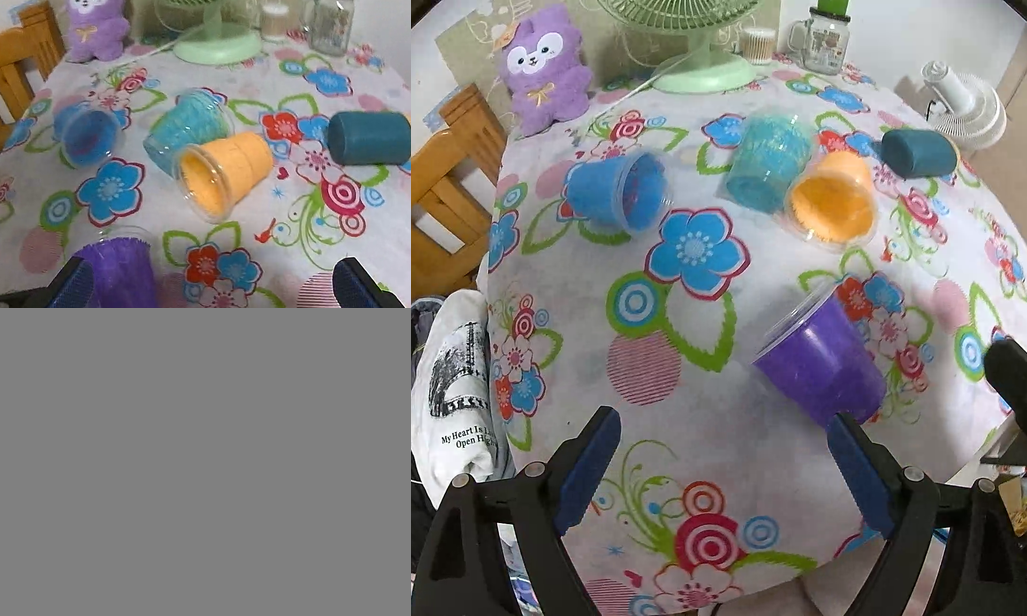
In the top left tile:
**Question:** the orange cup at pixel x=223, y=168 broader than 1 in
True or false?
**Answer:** true

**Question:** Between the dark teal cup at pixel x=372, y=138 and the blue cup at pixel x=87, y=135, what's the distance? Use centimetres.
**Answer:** 33.6 cm

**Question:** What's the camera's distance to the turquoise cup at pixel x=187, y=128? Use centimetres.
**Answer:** 29.0 cm

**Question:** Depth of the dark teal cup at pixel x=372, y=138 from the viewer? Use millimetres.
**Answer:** 289 mm

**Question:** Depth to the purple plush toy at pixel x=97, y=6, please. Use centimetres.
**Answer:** 45.2 cm

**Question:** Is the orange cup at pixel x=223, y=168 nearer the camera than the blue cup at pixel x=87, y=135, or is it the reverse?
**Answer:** the orange cup

